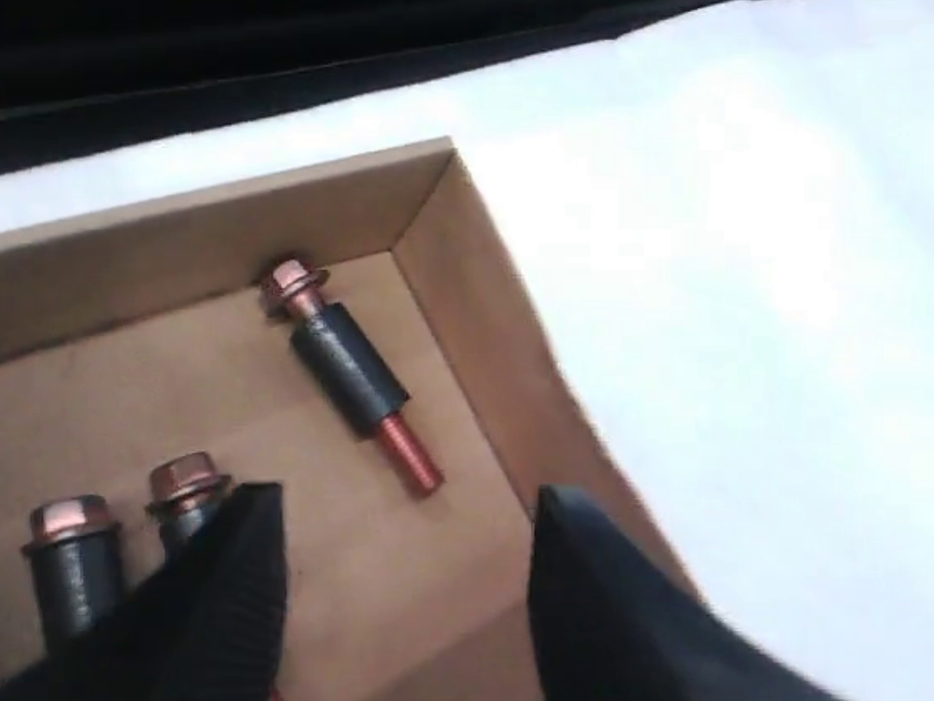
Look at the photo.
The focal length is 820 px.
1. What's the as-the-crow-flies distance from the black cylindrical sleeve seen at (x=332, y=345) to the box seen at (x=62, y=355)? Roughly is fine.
0.06 m
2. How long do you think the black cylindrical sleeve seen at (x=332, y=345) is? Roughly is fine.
0.03 m
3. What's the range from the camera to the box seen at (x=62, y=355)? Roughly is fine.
0.19 m
